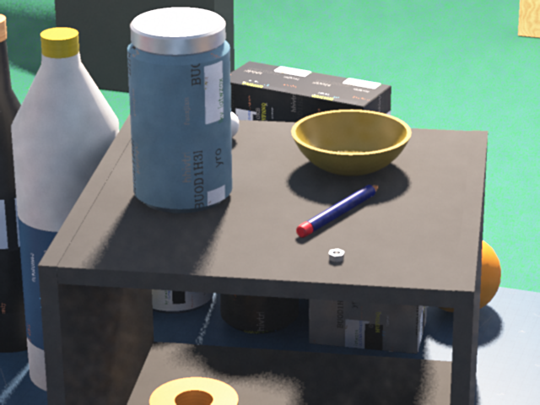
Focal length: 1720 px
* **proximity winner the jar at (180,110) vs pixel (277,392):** the jar at (180,110)
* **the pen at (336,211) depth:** 1.25 m
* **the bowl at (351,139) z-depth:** 1.37 m
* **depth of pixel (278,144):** 1.39 m
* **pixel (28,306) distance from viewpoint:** 1.47 m
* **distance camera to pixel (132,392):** 1.46 m
